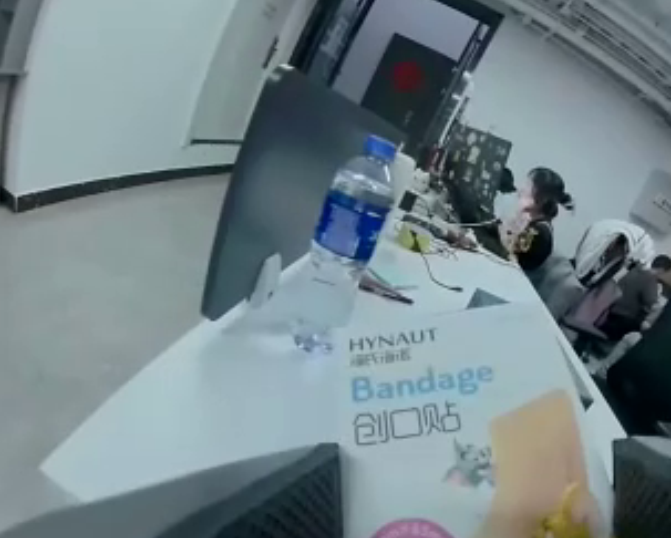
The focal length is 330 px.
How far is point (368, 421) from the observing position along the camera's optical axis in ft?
0.30

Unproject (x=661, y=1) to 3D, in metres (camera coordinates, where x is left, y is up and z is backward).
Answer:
(-2.101, 2.154, -1.293)

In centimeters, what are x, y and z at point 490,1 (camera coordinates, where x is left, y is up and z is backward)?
(-132.7, 289.5, -275.9)

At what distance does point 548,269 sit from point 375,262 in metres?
1.35

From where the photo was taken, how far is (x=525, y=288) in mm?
911

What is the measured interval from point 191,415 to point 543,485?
0.878 ft

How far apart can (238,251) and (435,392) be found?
0.27 m

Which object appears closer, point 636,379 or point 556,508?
point 556,508

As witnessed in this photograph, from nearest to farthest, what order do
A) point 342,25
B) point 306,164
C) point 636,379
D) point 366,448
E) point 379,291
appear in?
point 366,448
point 306,164
point 379,291
point 636,379
point 342,25

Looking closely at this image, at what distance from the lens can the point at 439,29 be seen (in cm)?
322.2

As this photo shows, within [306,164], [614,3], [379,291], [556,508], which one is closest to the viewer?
[556,508]

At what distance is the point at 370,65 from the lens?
365.8cm

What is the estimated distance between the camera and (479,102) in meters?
3.18

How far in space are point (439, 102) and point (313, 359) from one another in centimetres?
379.7

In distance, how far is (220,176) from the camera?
356.4 cm

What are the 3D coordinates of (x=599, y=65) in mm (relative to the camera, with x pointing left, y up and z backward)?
(-2518, 2298, -2465)

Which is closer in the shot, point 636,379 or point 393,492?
point 393,492

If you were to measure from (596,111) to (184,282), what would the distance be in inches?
158.45

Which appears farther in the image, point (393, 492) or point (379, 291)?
point (379, 291)

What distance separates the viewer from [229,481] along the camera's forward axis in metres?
0.07

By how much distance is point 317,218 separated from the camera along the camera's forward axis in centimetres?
51.8

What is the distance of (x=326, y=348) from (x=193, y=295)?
1606mm

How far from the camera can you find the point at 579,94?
8.896 ft
